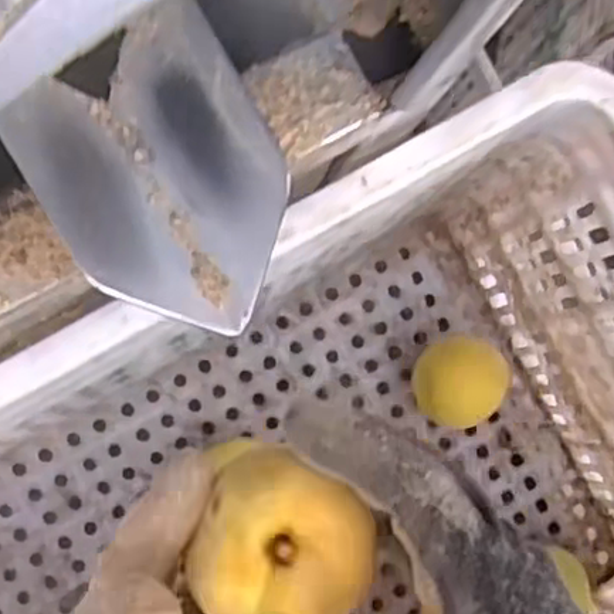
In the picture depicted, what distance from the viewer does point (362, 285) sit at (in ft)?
2.308

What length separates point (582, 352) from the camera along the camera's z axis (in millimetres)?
599

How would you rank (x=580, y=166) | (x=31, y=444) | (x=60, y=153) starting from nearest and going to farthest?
1. (x=60, y=153)
2. (x=580, y=166)
3. (x=31, y=444)

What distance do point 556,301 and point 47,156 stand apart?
14.98 inches

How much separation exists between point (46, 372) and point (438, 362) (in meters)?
0.345

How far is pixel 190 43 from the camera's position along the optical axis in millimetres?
339

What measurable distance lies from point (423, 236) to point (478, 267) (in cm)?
4.9

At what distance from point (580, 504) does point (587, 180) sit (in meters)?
0.315

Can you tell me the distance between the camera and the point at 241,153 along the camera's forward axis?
0.337 m

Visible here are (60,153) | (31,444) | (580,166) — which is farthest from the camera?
(31,444)

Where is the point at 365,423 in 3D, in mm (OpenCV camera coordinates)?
(45, 90, 700)

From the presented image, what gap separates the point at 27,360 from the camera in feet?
1.314

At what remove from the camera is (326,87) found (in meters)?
0.368

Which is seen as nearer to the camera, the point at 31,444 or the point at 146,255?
the point at 146,255

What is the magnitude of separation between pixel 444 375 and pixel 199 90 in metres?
0.386

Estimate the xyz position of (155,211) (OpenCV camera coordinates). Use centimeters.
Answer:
(-5.6, -3.4, 34.7)

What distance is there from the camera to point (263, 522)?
27.3 centimetres

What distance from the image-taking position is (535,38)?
52.26 inches

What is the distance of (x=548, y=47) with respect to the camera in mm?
1267

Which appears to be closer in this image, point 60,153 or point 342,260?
point 60,153

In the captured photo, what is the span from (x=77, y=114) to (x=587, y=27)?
3.089 feet

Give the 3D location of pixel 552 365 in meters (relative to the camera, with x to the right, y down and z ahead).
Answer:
(0.181, 0.043, 0.668)
